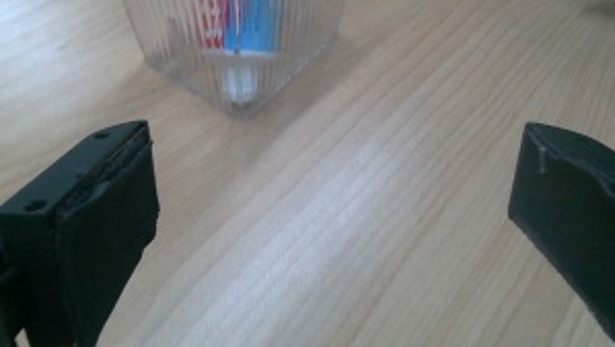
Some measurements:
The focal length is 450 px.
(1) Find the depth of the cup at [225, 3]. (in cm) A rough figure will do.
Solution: 19 cm
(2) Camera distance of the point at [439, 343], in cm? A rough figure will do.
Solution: 19 cm
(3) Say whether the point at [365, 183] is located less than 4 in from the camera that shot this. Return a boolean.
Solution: false
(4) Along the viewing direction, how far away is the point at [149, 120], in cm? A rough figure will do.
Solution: 24 cm
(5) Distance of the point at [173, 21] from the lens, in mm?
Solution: 216 mm
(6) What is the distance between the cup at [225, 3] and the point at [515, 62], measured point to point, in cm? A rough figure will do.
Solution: 20 cm
